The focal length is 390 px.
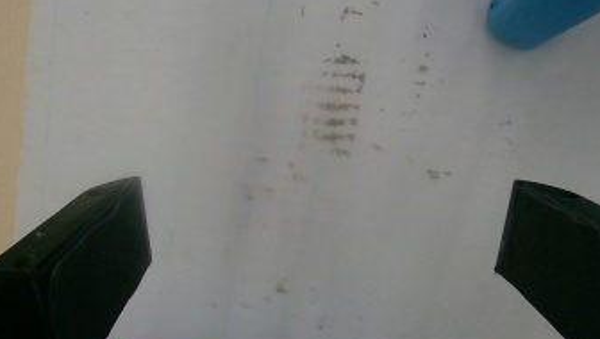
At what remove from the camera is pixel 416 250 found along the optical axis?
286 mm

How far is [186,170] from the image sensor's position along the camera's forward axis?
0.305 meters

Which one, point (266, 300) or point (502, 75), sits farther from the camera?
point (266, 300)

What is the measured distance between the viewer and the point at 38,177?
12.76 inches

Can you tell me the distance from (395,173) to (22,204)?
1.042 ft

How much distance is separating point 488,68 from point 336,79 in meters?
0.103

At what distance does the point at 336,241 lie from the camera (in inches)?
11.53

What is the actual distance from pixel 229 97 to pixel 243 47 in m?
0.039

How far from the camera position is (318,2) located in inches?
11.14

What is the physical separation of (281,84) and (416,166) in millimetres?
116

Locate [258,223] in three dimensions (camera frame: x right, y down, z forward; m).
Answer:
(-0.033, 0.042, 0.300)

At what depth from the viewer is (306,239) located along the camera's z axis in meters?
0.296

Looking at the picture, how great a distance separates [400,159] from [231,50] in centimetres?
15.0

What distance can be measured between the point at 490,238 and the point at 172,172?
243 millimetres

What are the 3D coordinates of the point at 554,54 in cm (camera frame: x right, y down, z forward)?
(16.9, -7.7, 26.5)

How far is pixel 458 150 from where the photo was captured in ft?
0.909

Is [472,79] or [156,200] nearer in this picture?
[472,79]

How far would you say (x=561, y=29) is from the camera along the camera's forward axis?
8.58 inches

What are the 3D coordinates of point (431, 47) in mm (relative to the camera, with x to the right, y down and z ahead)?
(91, -85, 275)

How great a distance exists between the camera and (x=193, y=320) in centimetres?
31.3

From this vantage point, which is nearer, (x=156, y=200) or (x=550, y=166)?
(x=550, y=166)
